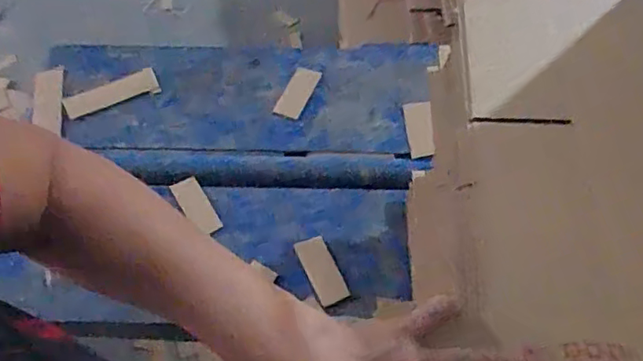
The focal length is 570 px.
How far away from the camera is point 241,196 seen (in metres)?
0.72

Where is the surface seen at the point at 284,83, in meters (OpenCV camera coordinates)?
(-0.050, -0.134, 0.791)

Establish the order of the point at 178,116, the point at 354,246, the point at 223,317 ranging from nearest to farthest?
the point at 223,317, the point at 354,246, the point at 178,116

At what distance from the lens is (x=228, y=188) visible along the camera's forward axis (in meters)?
0.72

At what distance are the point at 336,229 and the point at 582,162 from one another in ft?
1.01

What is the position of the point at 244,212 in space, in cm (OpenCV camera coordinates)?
(-9.6, 3.9, 70.9)

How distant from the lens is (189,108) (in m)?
0.78

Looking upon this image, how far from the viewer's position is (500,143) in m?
0.47

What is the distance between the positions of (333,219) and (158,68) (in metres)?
0.33

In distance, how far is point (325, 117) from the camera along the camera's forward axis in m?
0.77

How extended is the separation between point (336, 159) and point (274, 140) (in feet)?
0.28

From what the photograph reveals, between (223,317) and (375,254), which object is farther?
(375,254)

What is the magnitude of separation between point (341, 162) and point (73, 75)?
40.2 cm

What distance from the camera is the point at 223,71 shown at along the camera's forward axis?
793mm

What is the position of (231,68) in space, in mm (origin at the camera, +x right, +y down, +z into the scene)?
(-125, -156, 797)

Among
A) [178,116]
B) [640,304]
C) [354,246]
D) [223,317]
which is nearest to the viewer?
[223,317]

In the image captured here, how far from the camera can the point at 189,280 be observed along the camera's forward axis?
0.32 metres

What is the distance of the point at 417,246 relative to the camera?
0.69 meters

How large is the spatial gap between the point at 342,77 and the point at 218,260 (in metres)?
0.50

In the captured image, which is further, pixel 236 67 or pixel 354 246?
pixel 236 67

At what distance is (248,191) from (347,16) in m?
1.20

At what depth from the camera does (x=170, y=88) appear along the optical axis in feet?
2.58

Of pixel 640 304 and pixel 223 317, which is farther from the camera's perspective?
pixel 640 304
